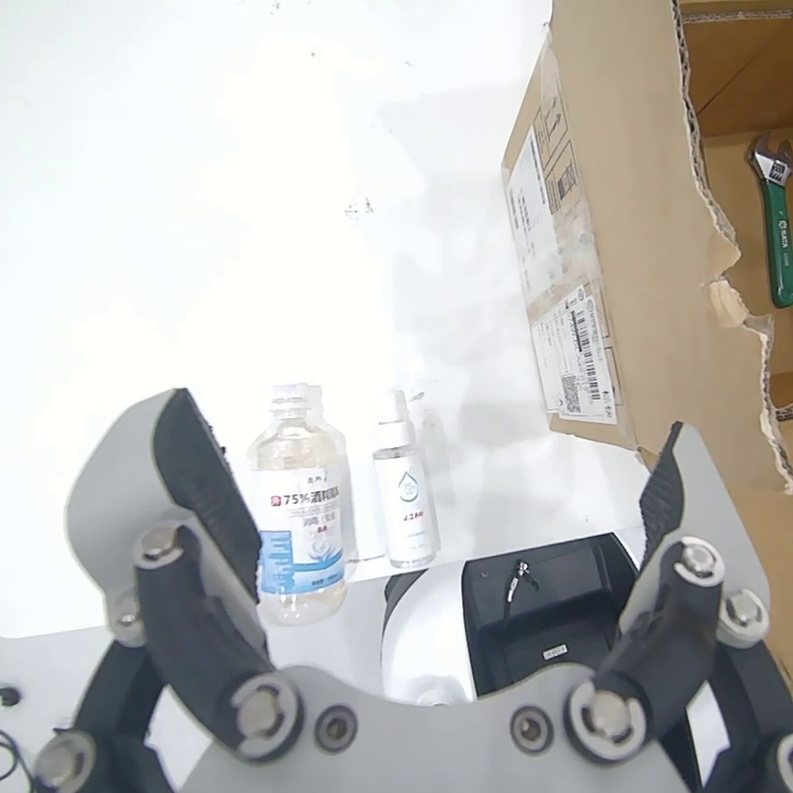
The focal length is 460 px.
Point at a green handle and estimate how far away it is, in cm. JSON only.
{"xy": [783, 277], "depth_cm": 39.3}
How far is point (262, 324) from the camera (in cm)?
38.9
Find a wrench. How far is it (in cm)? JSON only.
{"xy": [775, 168], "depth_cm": 39.1}
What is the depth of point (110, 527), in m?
0.085
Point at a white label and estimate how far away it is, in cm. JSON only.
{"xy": [295, 507], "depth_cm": 33.2}
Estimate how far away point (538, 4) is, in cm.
39.8
